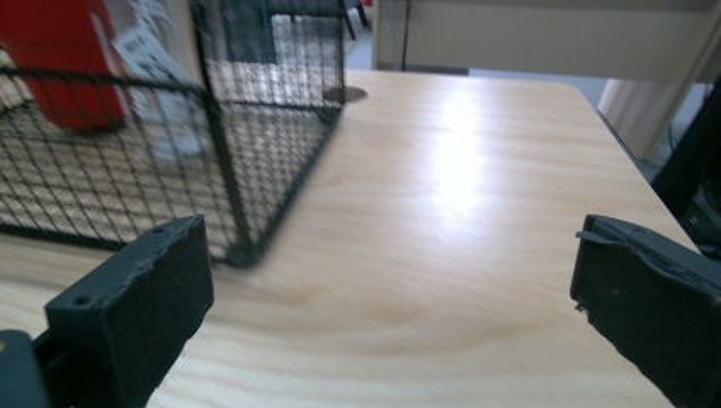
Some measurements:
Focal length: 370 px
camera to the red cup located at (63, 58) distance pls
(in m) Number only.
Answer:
0.273
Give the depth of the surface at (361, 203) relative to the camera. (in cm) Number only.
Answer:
24.7
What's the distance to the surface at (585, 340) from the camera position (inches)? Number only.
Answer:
6.5
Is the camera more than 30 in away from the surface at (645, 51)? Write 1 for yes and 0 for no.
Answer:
1
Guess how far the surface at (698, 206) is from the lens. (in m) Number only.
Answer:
1.343
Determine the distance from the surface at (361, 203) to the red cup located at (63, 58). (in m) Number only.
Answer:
0.247
